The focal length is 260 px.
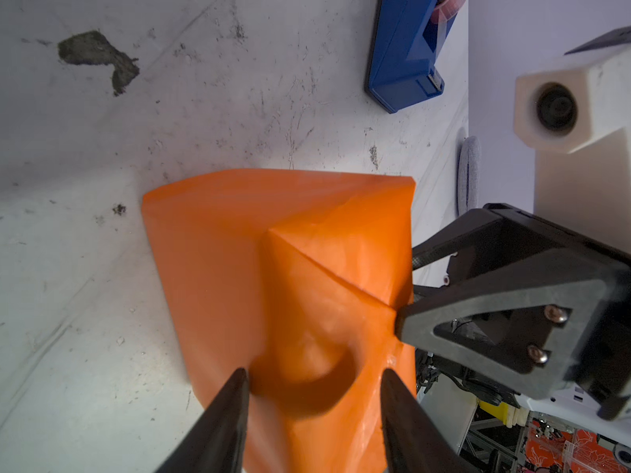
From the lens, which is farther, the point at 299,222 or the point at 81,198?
the point at 81,198

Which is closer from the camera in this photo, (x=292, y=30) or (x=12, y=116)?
(x=12, y=116)

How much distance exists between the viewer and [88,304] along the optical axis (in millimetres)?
148

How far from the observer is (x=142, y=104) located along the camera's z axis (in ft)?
0.500

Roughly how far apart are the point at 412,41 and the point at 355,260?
25.9 cm

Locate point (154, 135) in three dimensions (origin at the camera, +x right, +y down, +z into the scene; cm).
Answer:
(-9.6, -5.6, 15.9)

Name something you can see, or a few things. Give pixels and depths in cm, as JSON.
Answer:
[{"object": "blue tape dispenser", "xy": [404, 53], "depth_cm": 25.9}]

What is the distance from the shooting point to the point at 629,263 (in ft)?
0.384

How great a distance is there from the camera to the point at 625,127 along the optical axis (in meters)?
0.098

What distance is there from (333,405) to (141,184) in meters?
0.151

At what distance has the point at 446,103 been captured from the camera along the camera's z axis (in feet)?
1.465

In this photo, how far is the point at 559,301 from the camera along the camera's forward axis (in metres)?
0.107

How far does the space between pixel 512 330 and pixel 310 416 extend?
10.6 centimetres

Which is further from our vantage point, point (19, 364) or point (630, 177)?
point (19, 364)

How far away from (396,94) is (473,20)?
379mm

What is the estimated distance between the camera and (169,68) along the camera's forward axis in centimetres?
15.9

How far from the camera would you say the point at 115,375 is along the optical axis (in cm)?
16.0

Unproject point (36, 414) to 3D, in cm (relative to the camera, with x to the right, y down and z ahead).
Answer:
(-14.3, 8.5, 13.8)
